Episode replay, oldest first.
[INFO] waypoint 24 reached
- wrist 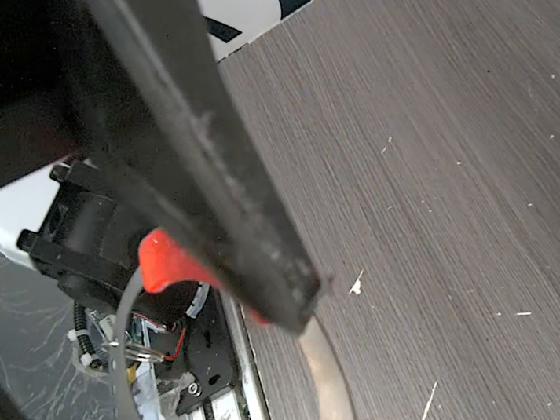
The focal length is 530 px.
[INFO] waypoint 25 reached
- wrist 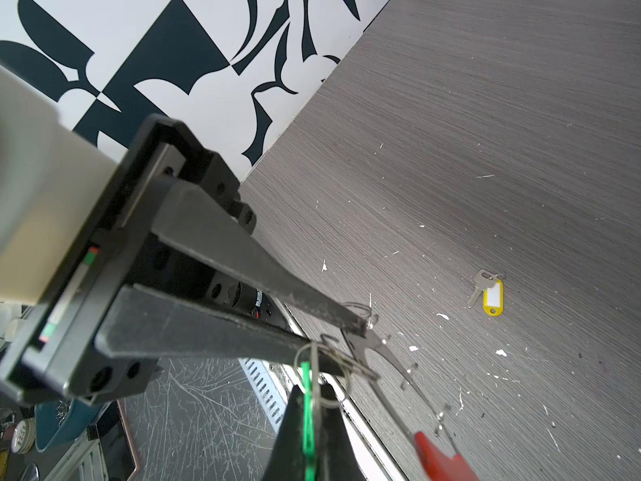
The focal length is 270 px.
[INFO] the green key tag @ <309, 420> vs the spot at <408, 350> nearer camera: the green key tag @ <309, 420>
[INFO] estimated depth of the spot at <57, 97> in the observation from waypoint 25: 43cm
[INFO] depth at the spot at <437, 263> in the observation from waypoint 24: 39cm
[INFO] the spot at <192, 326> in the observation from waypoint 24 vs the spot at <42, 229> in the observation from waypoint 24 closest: the spot at <42, 229> in the observation from waypoint 24
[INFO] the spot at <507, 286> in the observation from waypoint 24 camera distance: 36cm
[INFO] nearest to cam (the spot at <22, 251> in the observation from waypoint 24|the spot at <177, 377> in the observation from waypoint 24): the spot at <22, 251> in the observation from waypoint 24
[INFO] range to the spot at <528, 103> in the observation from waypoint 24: 42cm
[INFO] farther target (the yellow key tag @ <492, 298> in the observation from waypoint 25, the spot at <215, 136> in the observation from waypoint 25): the spot at <215, 136> in the observation from waypoint 25
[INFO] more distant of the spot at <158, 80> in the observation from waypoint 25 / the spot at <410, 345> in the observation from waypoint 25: the spot at <158, 80> in the observation from waypoint 25
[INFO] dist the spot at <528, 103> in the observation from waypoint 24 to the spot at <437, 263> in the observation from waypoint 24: 15cm
